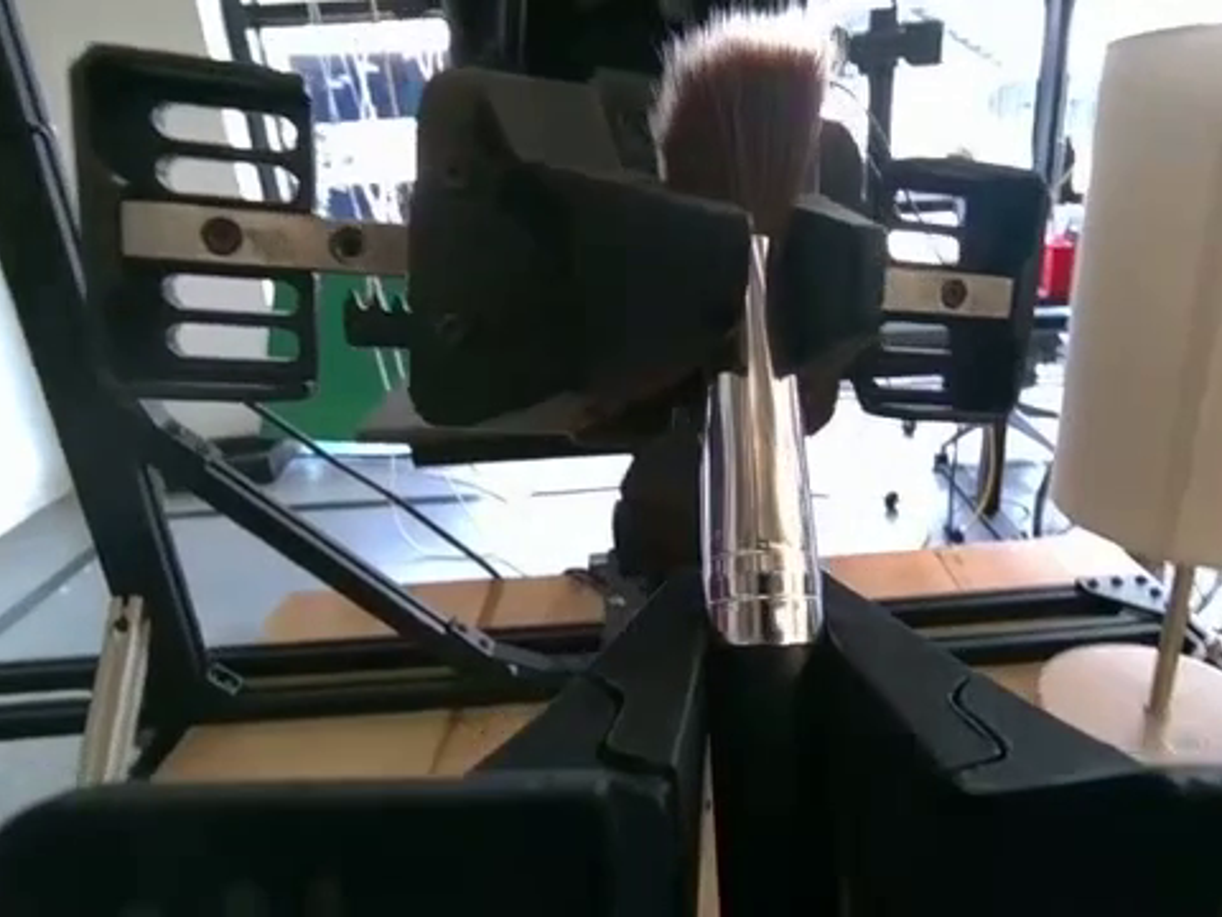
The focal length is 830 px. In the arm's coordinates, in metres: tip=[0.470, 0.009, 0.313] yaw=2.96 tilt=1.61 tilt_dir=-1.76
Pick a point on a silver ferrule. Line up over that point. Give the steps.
Silver ferrule: pixel (762, 520)
Going straight down, the gripper lands at: (762, 602)
Gap right in the picture ≈ -0.001 m
Gap up in the picture ≈ -0.014 m, ignoring height (the point only appears above the landing spot because of the viewpoint)
Picture right, in the arm's axes = (cos(yaw), sin(yaw)) = (cos(2.96), sin(2.96)) = (-0.984, 0.181)
Picture up, in the arm's axes = (-sin(yaw), cos(yaw)) = (-0.181, -0.984)
Move = gap right * picture right + gap up * picture up = -0.001 * (-0.984, 0.181) + (-0.014) * (-0.181, -0.984) = (0.004, 0.014) m
Target = tip + move = (0.470, 0.009) + (0.004, 0.014) = (0.474, 0.023) m
Distance to move = sqrt(0.004^2 + 0.014^2) = 0.015 m
Lined up to begin with (within 0.02 m)? 0.015 < 0.02, so yes
